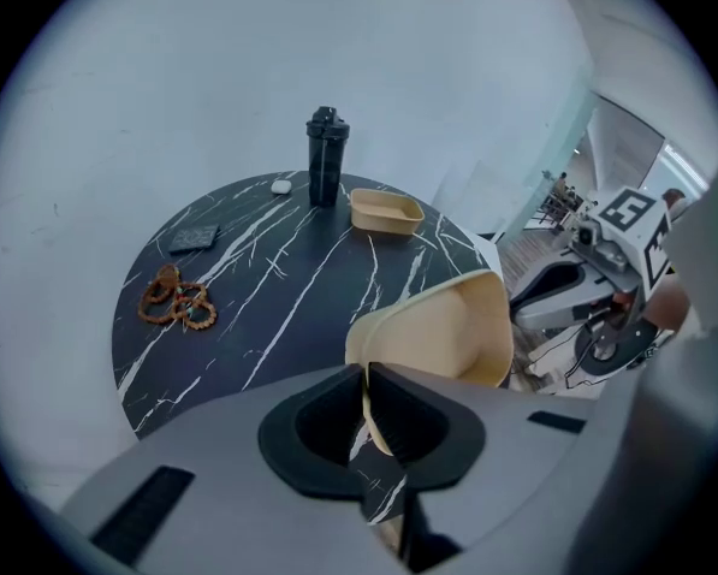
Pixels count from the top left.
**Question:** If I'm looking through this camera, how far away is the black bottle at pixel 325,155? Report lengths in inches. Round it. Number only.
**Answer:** 12

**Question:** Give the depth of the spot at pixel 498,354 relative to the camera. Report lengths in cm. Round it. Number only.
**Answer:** 15

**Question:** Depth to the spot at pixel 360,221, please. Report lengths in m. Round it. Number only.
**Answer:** 0.37

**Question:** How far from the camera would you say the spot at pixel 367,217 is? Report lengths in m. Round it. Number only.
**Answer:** 0.35

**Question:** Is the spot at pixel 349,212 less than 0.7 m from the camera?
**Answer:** yep

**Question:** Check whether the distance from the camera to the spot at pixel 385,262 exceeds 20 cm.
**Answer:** yep

